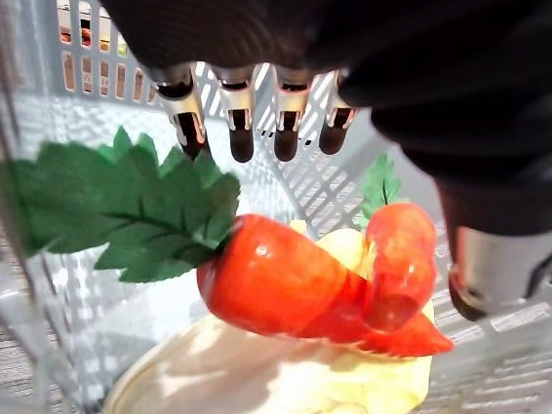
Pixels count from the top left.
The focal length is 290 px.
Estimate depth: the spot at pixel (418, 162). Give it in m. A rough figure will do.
Approximately 0.08m

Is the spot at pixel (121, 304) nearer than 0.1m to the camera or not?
No

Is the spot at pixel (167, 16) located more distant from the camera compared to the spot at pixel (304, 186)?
No

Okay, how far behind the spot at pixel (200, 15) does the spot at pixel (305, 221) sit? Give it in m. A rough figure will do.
Approximately 0.30m

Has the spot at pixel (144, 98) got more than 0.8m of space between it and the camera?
No

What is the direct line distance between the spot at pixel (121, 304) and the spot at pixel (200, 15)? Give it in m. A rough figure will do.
Approximately 0.23m

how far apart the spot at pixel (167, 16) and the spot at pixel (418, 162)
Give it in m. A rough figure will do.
Approximately 0.07m

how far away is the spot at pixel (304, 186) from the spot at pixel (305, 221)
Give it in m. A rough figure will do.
Approximately 0.04m

